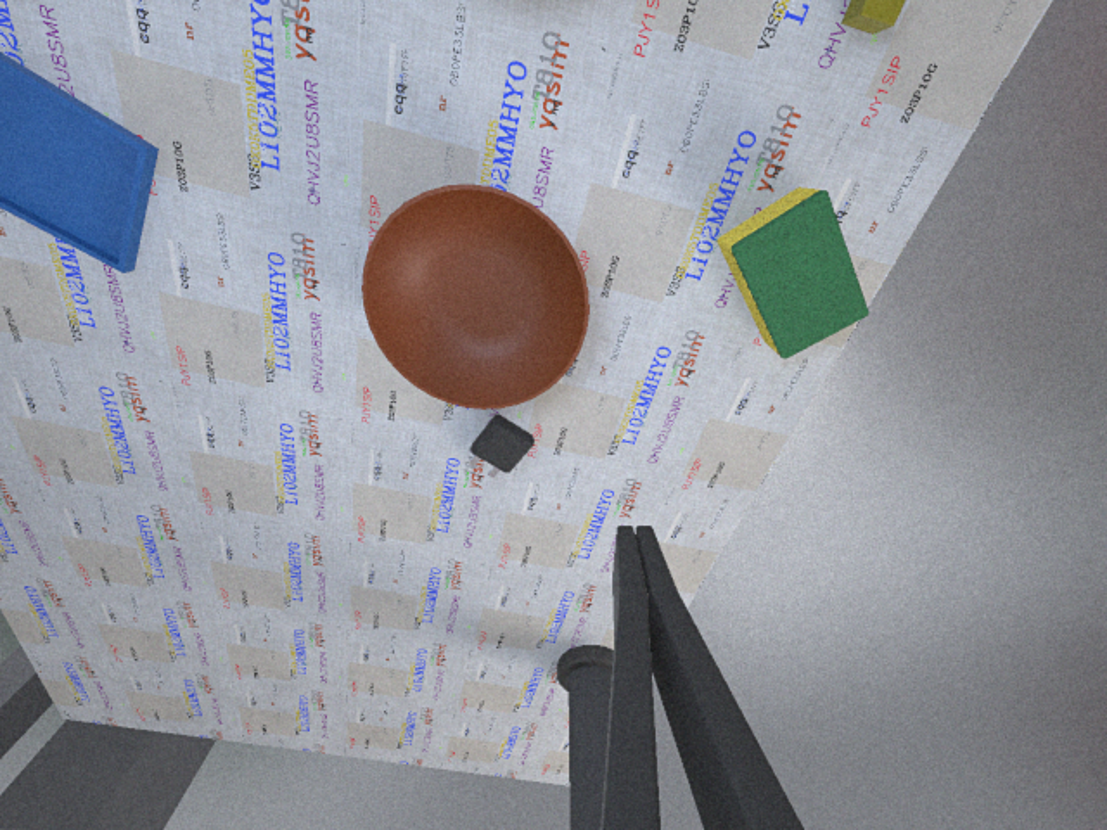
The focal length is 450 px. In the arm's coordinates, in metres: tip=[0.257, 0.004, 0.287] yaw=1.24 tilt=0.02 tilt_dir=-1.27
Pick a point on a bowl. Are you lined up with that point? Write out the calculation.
Bowl: at (476, 296)
Going straight down, the gripper lands at: (587, 305)
Error right in the image ~ -0.089 m
Error up in the image ~ 0.007 m
Image right, in the arm's axes = (cos(yaw), sin(yaw)) = (cos(1.24), sin(1.24)) = (0.325, 0.946)
Image up, in the arm's axes = (-sin(yaw), cos(yaw)) = (-0.946, 0.325)
Move = error right * image right + error up * image up = -0.089 * (0.325, 0.946) + 0.007 * (-0.946, 0.325) = (-0.036, -0.082) m
New position = tip + move = (0.257, 0.004) + (-0.036, -0.082) = (0.221, -0.078) m
Length of the move = sqrt((-0.036)**2 + (-0.082)**2) = 0.090 m
Lined up (within 0.02 m)? 0.090 >= 0.02, so no
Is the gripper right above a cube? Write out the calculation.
Cube: at (872, 14)
Going straight down, the gripper lands at: (587, 305)
Error right in the image ~ 0.155 m
Error up in the image ~ 0.175 m
Image right, in the arm's axes = (cos(yaw), sin(yaw)) = (cos(1.24), sin(1.24)) = (0.325, 0.946)
Image up, in the arm's axes = (-sin(yaw), cos(yaw)) = (-0.946, 0.325)
Move = error right * image right + error up * image up = 0.155 * (0.325, 0.946) + 0.175 * (-0.946, 0.325) = (-0.115, 0.204) m
New position = tip + move = (0.257, 0.004) + (-0.115, 0.204) = (0.142, 0.208) m
Length of the move = sqrt((-0.115)**2 + 0.204**2) = 0.234 m
Lined up (within 0.02 m)? 0.234 >= 0.02, so no
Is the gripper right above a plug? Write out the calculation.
Plug: at (500, 445)
Going straight down, the gripper lands at: (587, 305)
Error right in the image ~ -0.076 m
Error up in the image ~ -0.124 m
Image right, in the arm's axes = (cos(yaw), sin(yaw)) = (cos(1.24), sin(1.24)) = (0.325, 0.946)
Image up, in the arm's axes = (-sin(yaw), cos(yaw)) = (-0.946, 0.325)
Move = error right * image right + error up * image up = -0.076 * (0.325, 0.946) + (-0.124) * (-0.946, 0.325) = (0.093, -0.112) m
New position = tip + move = (0.257, 0.004) + (0.093, -0.112) = (0.350, -0.108) m
Length of the move = sqrt(0.093**2 + (-0.112)**2) = 0.146 m
Lined up (within 0.02 m)? 0.146 >= 0.02, so no
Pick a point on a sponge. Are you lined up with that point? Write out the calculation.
Sponge: at (794, 272)
Going straight down, the gripper lands at: (587, 305)
Error right in the image ~ 0.140 m
Error up in the image ~ 0.035 m
Image right, in the arm's axes = (cos(yaw), sin(yaw)) = (cos(1.24), sin(1.24)) = (0.325, 0.946)
Image up, in the arm's axes = (-sin(yaw), cos(yaw)) = (-0.946, 0.325)
Move = error right * image right + error up * image up = 0.140 * (0.325, 0.946) + 0.035 * (-0.946, 0.325) = (0.012, 0.144) m
New position = tip + move = (0.257, 0.004) + (0.012, 0.144) = (0.269, 0.148) m
Length of the move = sqrt(0.012**2 + 0.144**2) = 0.144 m
Lined up (within 0.02 m)? 0.144 >= 0.02, so no
